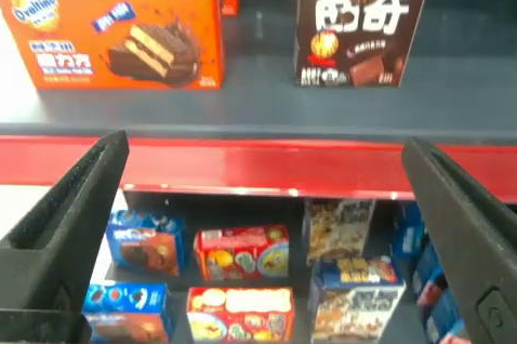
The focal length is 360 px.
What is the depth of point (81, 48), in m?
0.291
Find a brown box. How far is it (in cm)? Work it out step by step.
Location: (360, 1)
Opposite edges: (296, 27), (415, 27)
Size in pixels = 415 − 296 = 119 px
True size ≈ 9.2 cm
Distance from the camera = focal length × true size ÷ size in pixels = 360 × 9.2 ÷ 119 = 27.8 cm
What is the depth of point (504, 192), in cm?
25.6
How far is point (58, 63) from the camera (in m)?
0.303
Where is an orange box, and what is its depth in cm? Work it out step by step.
Location: (115, 26)
Opposite edges: (10, 28), (220, 28)
Size in pixels = 220 − 10 = 210 px
True size ≈ 17.1 cm
Distance from the camera = focal length × true size ÷ size in pixels = 360 × 17.1 ÷ 210 = 29.3 cm
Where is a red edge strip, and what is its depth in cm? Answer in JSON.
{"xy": [288, 167], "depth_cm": 26.0}
